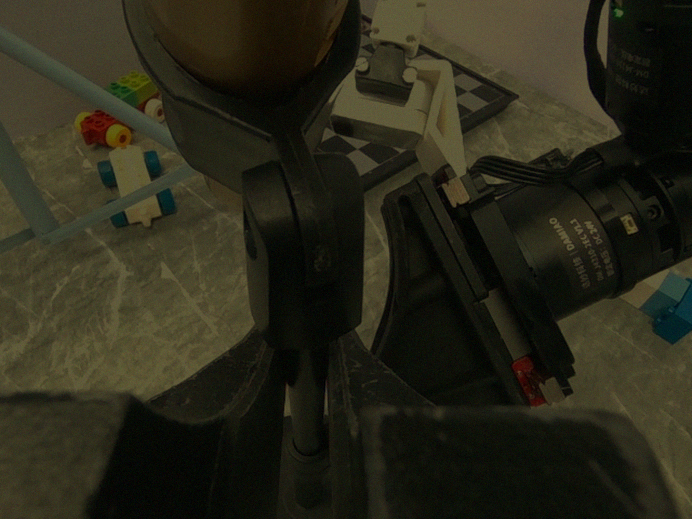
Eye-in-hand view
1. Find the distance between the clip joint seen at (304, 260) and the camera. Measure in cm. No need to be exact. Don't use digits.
Eight centimetres
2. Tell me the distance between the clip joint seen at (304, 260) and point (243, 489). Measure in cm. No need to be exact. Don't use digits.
Four centimetres
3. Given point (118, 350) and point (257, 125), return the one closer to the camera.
Point (257, 125)
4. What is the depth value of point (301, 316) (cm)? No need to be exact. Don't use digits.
Nine centimetres
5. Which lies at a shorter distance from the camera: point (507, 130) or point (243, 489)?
Point (243, 489)
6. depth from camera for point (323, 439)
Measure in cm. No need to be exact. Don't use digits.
Thirteen centimetres
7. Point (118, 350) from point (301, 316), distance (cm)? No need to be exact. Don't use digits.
Thirty-five centimetres
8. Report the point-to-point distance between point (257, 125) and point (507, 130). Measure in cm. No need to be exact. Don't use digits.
Sixty-two centimetres
